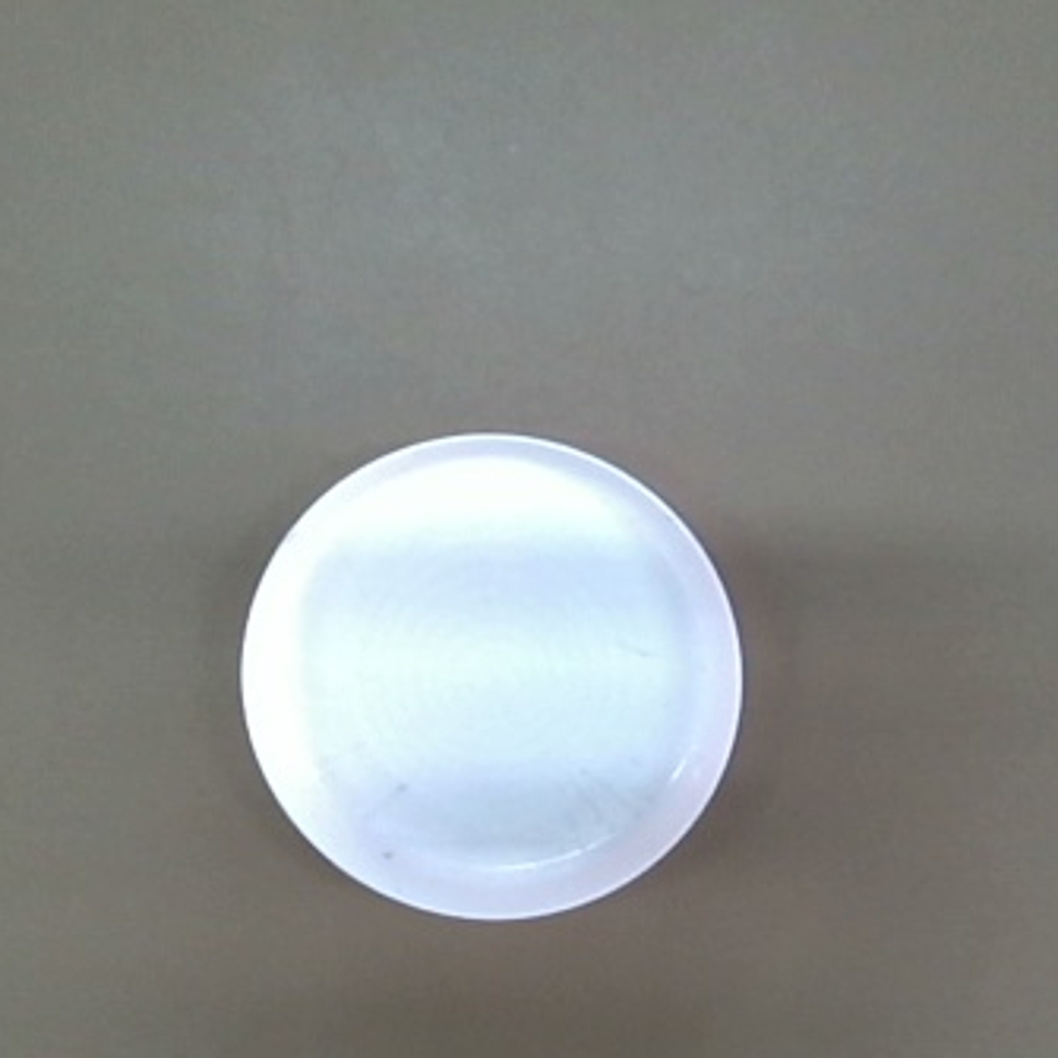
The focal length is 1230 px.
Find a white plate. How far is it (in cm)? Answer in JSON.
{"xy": [494, 667], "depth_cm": 46.5}
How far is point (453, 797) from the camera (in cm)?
47.7
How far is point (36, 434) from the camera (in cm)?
44.6
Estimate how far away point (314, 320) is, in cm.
43.6
